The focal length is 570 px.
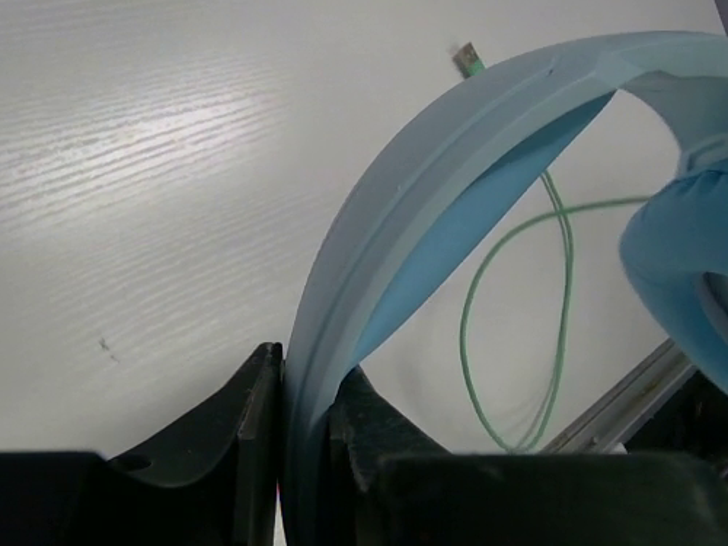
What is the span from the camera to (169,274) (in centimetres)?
27.7

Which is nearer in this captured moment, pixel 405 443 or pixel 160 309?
pixel 405 443

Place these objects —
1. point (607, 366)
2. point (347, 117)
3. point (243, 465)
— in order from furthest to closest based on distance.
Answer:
1. point (607, 366)
2. point (347, 117)
3. point (243, 465)

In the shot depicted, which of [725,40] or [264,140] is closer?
[725,40]

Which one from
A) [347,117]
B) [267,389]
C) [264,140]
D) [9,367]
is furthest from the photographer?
[347,117]

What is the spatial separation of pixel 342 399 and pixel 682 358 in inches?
18.45

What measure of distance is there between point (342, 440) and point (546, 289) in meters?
0.362

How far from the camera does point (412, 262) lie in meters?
0.116

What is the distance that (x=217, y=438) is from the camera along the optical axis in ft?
0.273

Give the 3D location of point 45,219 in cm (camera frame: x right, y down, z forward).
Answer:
(-14.5, -2.5, 25.1)

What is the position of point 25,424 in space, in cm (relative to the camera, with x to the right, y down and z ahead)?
(-14.7, 6.6, 23.4)

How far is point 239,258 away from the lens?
298 mm

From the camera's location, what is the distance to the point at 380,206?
4.38 inches

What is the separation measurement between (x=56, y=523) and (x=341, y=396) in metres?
0.074

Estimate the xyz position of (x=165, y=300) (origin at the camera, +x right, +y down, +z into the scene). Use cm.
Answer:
(-9.8, 1.4, 27.4)

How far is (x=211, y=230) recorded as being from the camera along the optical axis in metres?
0.292

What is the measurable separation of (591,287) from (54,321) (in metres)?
0.371

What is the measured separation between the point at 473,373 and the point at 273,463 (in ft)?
0.899

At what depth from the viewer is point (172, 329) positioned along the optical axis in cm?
27.4

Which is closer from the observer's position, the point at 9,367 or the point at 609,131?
the point at 9,367

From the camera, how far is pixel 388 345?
340mm

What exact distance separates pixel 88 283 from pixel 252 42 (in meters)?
0.162

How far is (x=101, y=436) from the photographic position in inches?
9.83
